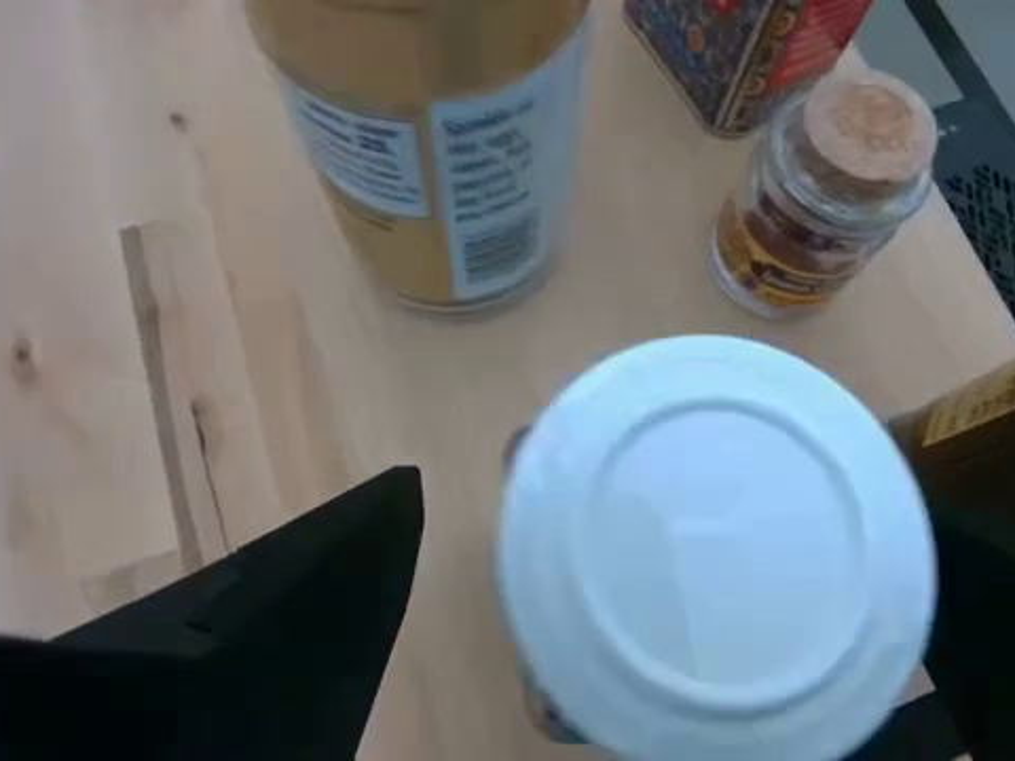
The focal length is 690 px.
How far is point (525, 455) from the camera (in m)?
0.07
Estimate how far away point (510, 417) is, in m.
0.18
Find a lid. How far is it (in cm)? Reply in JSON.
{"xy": [717, 559], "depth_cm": 6.6}
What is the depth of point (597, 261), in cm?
19.8
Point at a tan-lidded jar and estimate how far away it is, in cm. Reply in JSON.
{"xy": [821, 203], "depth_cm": 15.2}
